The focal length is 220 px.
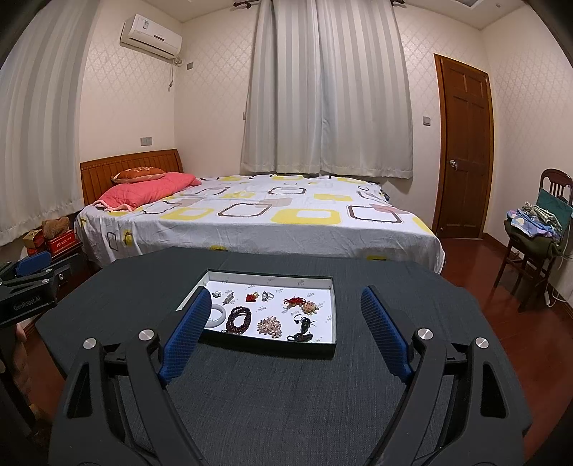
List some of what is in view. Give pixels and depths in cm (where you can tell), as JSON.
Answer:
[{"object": "black cord pendant", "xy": [303, 328]}, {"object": "wooden door", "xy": [466, 151], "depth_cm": 163.2}, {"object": "white jade bangle", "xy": [219, 315]}, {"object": "dark red bead bracelet", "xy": [239, 320]}, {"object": "jewelry box", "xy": [333, 308], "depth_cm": 42.3}, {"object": "dark table", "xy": [272, 394], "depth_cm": 26.6}]

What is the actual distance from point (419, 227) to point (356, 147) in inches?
53.36

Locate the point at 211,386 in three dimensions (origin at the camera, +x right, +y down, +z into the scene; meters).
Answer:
(-0.120, 0.247, 0.272)

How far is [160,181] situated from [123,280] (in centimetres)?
117.9

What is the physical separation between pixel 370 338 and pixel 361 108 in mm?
1965

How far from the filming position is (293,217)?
0.839 metres

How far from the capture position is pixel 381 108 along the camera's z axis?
1.681m

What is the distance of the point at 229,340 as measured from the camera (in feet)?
1.152

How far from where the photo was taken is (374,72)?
5.122 feet

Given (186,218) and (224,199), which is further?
(224,199)

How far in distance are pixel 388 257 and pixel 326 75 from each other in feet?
5.914

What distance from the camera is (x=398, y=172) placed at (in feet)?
6.121

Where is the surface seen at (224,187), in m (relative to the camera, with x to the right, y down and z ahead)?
(-0.480, -0.334, 1.626)

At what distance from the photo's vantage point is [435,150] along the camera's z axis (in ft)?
5.758

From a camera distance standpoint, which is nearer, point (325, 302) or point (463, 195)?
point (325, 302)

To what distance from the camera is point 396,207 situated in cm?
203.5

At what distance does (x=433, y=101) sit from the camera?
1.572 metres

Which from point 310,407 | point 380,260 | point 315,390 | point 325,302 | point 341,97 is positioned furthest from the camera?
point 341,97
